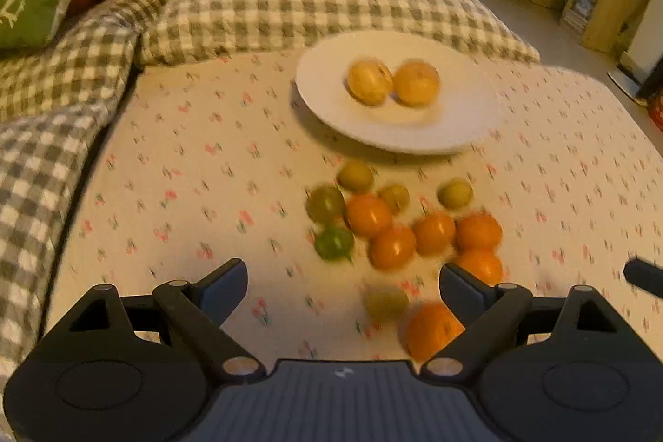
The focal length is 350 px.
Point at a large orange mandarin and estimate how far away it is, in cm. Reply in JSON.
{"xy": [367, 213], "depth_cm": 25.4}
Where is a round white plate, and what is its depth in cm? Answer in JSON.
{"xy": [466, 112], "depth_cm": 33.5}
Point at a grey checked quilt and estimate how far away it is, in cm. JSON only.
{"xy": [220, 13], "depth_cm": 38.1}
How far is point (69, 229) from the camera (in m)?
0.241
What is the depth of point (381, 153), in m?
0.326
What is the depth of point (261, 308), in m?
0.226
